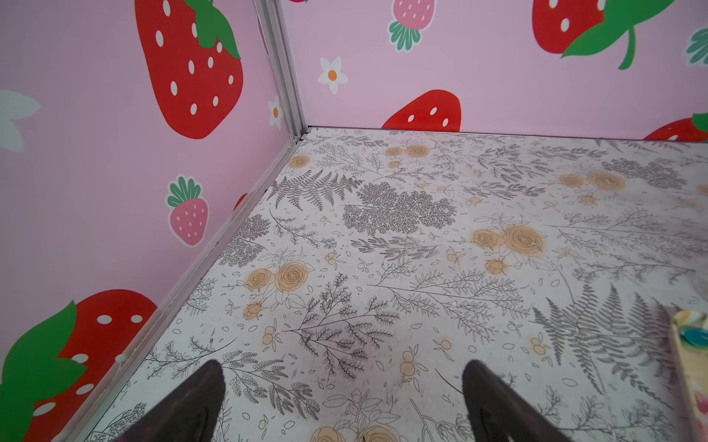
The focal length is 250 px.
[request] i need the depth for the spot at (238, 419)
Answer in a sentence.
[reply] The distance from the camera to the spot at (238, 419) is 0.207 m.
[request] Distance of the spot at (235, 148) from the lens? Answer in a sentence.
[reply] The spot at (235, 148) lies at roughly 0.441 m from the camera.
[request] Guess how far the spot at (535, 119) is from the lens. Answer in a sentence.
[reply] The z-distance from the camera to the spot at (535, 119) is 0.426 m.
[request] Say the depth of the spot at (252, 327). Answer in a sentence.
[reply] The range from the camera to the spot at (252, 327) is 0.258 m.
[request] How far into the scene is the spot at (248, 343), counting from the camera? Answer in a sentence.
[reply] In this image, the depth of the spot at (248, 343) is roughly 0.247 m.
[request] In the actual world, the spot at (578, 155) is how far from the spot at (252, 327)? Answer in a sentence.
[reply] The Euclidean distance from the spot at (578, 155) to the spot at (252, 327) measures 0.495 m.
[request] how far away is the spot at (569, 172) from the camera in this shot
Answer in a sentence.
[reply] The scene depth at the spot at (569, 172) is 0.345 m.
